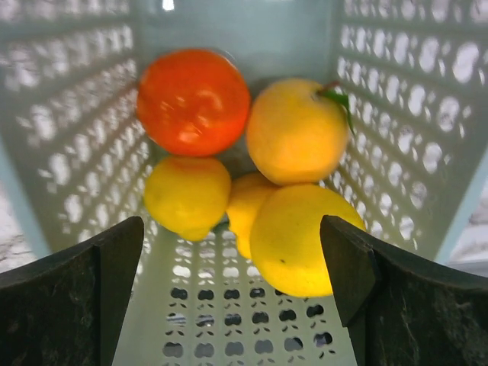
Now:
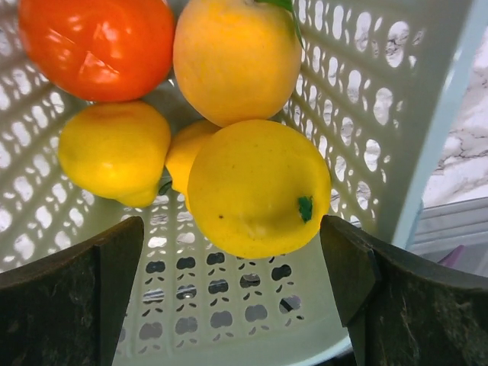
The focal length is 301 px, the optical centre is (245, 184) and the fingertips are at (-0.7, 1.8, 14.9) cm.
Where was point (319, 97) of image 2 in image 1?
[360, 172]
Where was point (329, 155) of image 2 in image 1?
[365, 218]
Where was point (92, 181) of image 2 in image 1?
[168, 217]
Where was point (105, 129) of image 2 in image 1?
[187, 177]
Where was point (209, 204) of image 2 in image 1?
[272, 251]
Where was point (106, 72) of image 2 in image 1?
[194, 134]
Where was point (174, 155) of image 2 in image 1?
[235, 203]
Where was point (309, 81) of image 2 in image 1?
[352, 157]
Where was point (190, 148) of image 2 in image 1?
[249, 199]
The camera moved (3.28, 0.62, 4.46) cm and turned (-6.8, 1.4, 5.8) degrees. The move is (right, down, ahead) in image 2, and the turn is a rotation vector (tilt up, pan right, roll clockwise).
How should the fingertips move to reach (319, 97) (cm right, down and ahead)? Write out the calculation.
Match in image 1: (360, 172)
Lens distortion: small
With the camera's turn undone = (360, 172) rotated by (6.8, -1.4, -5.8) degrees = (350, 125)
Disparity in x = 350 - 319 = 31 px
Pixels from centre = 350 - 245 = 105 px
Depth = (focal length × move right - pixels from centre × move ahead) / disparity = (301 × 3.28 - 105 × 4.46) / 31 = (987.28 - 468.3) / 31 = 518.98 / 31 = 16.7 cm
Right of the camera = (x - centre x) × depth / focal length = (319 - 245) × 16.7 / 301 = 4.1 cm
Down from the camera = (y - centre y) × depth / focal length = (97 - 184) × 16.7 / 301 = -4.8 cm
From the fingertips = (right, down, depth) - fingertips = (4.1, -4.8, 16.7) - (-0.7, 1.8, 14.9) = (4.8, -6.6, 1.8) cm
Is that point where the fingertips would close? no
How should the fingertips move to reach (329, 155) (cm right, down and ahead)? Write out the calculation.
Match in image 1: (365, 218)
Lens distortion: small
With the camera's turn undone = (365, 218) rotated by (6.8, -1.4, -5.8) degrees = (357, 170)
Disparity in x = 357 - 329 = 28 px
Pixels from centre = 357 - 245 = 112 px
Depth = (focal length × move right - pixels from centre × move ahead) / disparity = (301 × 3.28 - 112 × 4.46) / 28 = (987.28 - 499.52) / 28 = 487.76 / 28 = 17.4 cm
Right of the camera = (x - centre x) × depth / focal length = (329 - 245) × 17.4 / 301 = 4.9 cm
Down from the camera = (y - centre y) × depth / focal length = (155 - 184) × 17.4 / 301 = -1.7 cm
From the fingertips = (right, down, depth) - fingertips = (4.9, -1.7, 17.4) - (-0.7, 1.8, 14.9) = (5.6, -3.5, 2.5) cm
Is that point where the fingertips would close? no
